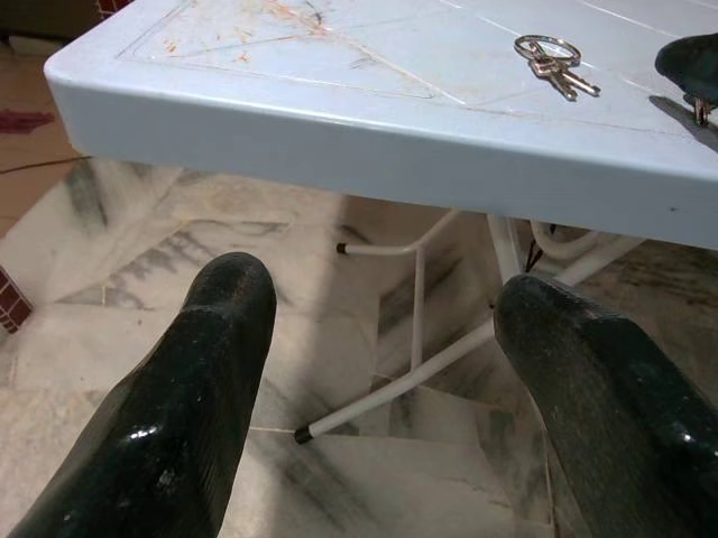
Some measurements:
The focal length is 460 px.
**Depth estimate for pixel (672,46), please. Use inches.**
9.6 in.

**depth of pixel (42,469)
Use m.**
0.753 m.

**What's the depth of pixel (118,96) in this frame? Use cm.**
21.9 cm.

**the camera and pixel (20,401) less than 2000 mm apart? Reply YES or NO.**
YES.

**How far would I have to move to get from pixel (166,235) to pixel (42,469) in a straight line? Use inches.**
21.6 in.

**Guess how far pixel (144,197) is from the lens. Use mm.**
1195 mm.

